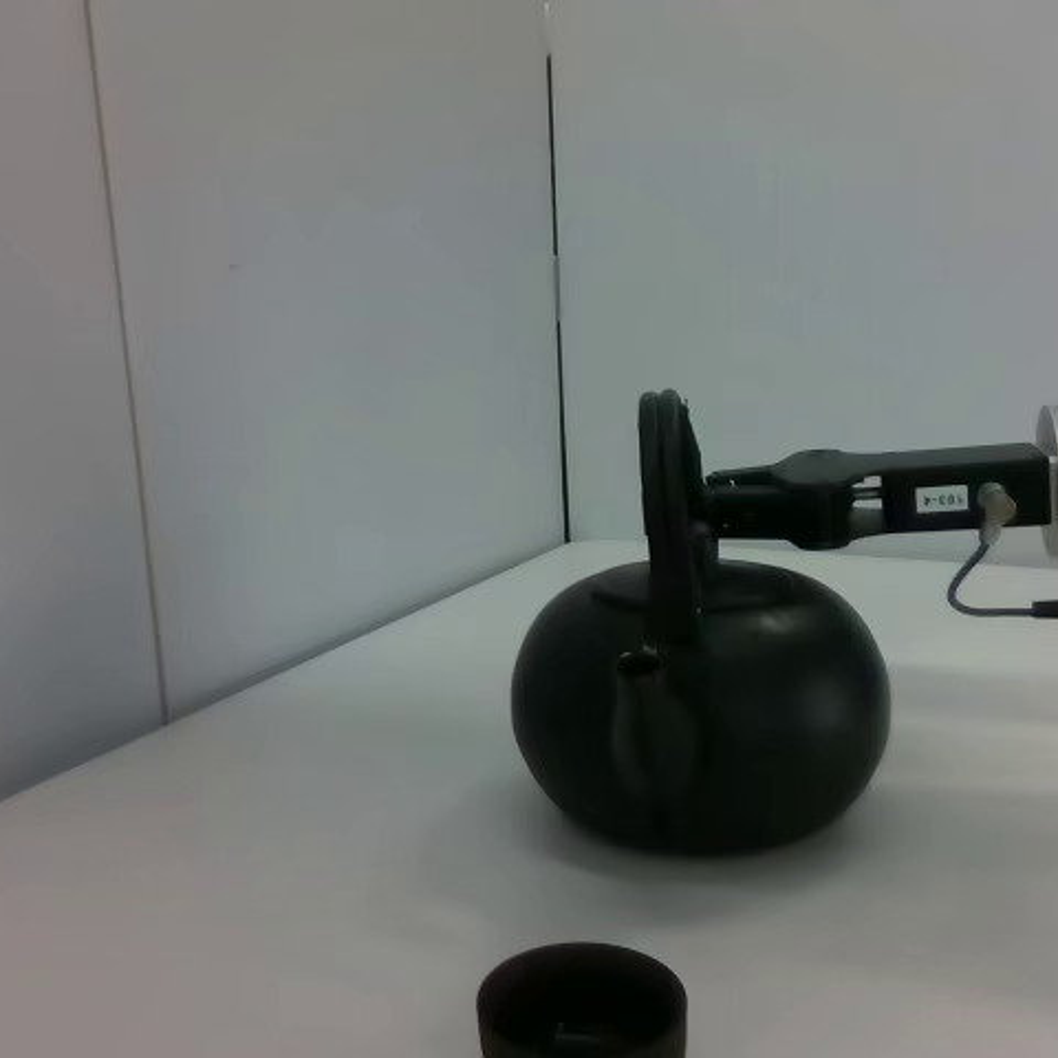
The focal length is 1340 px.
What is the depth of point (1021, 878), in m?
0.438
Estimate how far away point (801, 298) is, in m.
0.870
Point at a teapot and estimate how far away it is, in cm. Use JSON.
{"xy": [699, 695], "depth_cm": 42.8}
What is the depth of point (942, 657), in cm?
66.7
